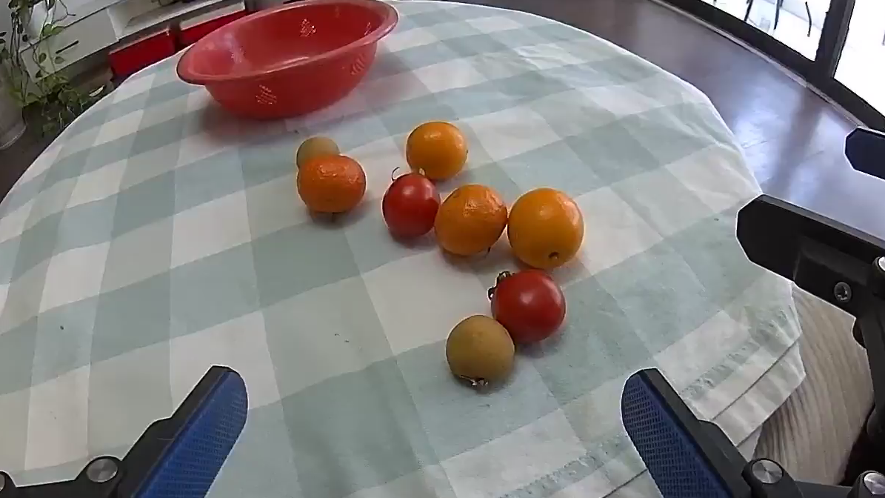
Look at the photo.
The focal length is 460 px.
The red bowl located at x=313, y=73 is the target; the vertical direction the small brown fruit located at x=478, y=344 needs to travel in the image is up.
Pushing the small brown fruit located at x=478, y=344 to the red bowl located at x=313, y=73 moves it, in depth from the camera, farther
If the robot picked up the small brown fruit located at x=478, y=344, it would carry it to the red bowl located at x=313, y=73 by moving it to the left in the frame.
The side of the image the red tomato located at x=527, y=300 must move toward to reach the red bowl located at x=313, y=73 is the left.
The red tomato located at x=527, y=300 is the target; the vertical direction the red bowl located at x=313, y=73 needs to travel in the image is down.
